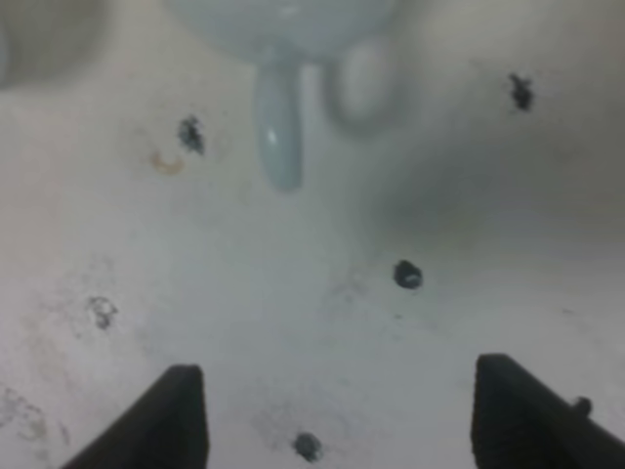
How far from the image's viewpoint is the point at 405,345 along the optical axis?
210 mm

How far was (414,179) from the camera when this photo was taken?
0.202 metres

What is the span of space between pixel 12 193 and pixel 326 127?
4.36 inches

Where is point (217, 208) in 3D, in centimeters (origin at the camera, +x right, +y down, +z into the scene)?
(-3.4, -1.0, 20.6)

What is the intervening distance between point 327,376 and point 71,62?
139 millimetres

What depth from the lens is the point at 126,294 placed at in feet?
0.692

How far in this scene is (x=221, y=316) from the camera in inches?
8.31

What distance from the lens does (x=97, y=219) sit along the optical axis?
8.18 inches

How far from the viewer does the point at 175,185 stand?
0.205 m

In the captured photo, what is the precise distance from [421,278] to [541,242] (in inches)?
1.66

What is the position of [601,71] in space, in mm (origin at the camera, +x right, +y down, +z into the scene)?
(93, -53, 196)

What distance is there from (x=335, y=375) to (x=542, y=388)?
0.108 m

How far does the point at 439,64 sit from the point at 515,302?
0.278 ft

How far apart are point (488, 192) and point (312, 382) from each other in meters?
0.090

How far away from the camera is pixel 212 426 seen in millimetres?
217

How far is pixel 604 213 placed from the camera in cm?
20.1

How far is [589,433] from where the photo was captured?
0.096 meters

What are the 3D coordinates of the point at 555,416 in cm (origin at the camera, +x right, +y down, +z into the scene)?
(4.1, 3.1, 10.3)
